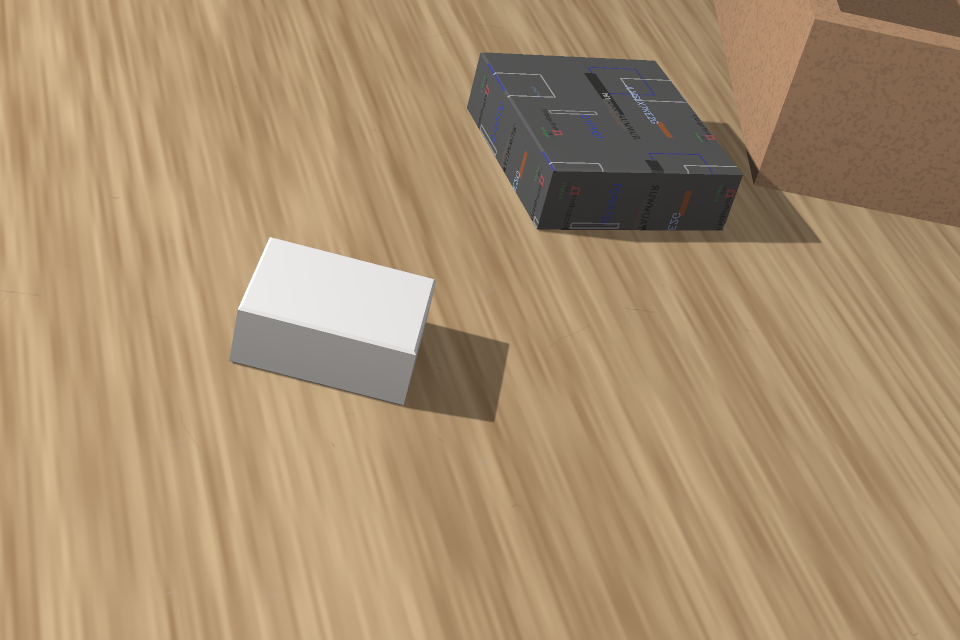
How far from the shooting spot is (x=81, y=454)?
0.466 metres

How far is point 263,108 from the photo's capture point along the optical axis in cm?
64.2

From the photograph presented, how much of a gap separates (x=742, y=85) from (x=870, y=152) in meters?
0.082

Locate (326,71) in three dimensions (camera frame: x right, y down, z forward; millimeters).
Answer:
(-62, -100, 677)

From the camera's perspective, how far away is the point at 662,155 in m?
0.625

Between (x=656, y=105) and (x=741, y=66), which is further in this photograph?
(x=741, y=66)

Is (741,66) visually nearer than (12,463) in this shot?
No

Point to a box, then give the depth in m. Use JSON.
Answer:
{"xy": [601, 144], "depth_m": 0.621}

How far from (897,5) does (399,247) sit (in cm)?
39.2

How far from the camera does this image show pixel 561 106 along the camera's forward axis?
2.095ft

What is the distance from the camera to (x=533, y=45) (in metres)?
0.738

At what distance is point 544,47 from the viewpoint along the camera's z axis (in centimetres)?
73.8

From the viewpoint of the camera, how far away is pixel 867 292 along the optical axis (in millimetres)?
630

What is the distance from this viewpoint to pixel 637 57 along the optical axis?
29.57 inches

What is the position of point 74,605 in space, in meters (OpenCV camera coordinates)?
(-0.102, 0.072, 0.422)

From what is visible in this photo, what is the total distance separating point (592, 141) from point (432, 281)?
0.384 feet

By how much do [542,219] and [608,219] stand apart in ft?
0.087

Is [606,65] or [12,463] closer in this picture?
[12,463]
